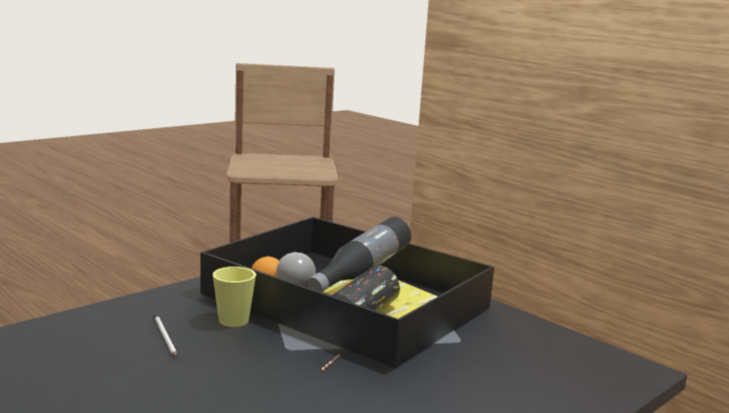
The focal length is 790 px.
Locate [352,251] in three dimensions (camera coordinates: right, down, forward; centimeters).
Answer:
(-2.0, 7.4, 128.9)

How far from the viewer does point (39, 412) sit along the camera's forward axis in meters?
0.967

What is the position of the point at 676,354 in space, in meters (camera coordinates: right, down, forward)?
(0.566, 0.269, 1.427)

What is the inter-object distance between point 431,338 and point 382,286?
0.113m

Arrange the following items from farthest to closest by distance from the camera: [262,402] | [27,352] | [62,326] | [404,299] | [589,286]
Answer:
1. [589,286]
2. [404,299]
3. [62,326]
4. [27,352]
5. [262,402]

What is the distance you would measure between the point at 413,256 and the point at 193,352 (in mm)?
462

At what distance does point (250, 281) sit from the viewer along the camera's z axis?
4.004 ft

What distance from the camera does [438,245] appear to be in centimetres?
179.5

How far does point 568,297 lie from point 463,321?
37.2 cm

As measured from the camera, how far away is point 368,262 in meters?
1.298

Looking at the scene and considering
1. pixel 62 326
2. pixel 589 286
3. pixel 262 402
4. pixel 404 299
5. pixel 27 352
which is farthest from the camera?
pixel 589 286

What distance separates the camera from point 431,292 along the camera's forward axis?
1407 millimetres

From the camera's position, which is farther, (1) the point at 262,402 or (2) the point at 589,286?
(2) the point at 589,286

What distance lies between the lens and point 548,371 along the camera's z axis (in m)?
1.155

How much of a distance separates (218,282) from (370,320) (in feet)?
0.817

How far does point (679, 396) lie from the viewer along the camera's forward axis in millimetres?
1436

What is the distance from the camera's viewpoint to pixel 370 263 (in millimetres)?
1302

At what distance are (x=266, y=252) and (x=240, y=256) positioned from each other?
0.071m

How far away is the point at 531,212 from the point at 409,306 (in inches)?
16.75

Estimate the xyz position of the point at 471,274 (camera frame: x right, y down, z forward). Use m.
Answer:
(0.186, 0.119, 1.372)

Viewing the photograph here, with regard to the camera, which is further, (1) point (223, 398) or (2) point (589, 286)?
(2) point (589, 286)

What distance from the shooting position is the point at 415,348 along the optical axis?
116.9 cm

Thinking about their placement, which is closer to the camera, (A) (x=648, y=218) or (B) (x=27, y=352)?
(B) (x=27, y=352)
